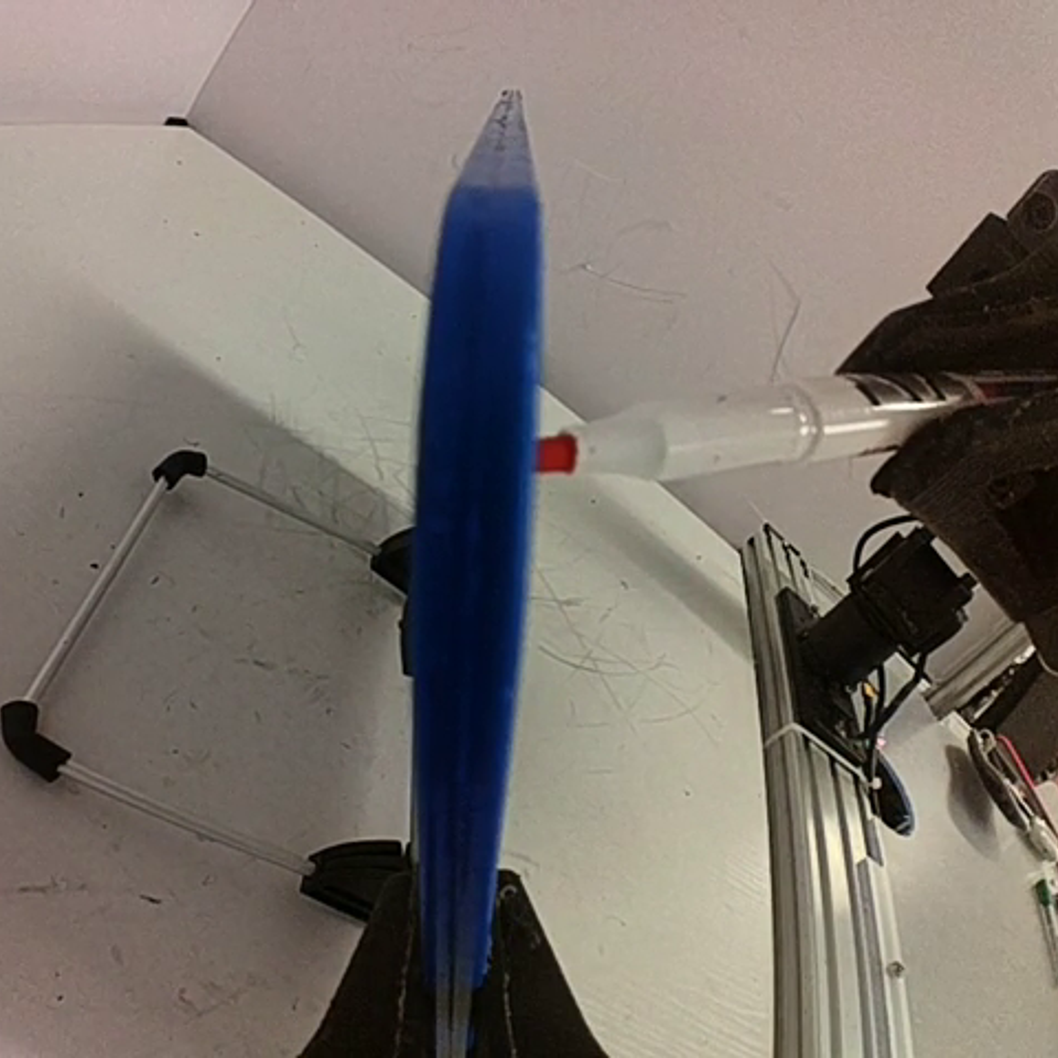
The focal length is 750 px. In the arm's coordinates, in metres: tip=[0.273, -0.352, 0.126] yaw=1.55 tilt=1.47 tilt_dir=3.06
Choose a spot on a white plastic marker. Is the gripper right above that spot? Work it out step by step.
White plastic marker: at (838, 417)
Going straight down, the gripper lands: below the image
Offset right in the image: about 0.001 m
Offset up in the image: about 0.018 m
Image right, in the arm's axes = (cos(yaw), sin(yaw)) = (cos(1.55), sin(1.55)) = (0.021, 1.000)
Image up, in the arm's axes = (-sin(yaw), cos(yaw)) = (-1.000, 0.021)
Move = offset right * image right + offset up * image up = 0.001 * (0.021, 1.000) + 0.018 * (-1.000, 0.021) = (-0.018, 0.001) m
Target = tip + move = (0.273, -0.352) + (-0.018, 0.001) = (0.255, -0.351) m
Distance to move = sqrt((-0.018)^2 + 0.001^2) = 0.018 m
Lined up (within 0.02 m)? 0.018 < 0.02, so yes
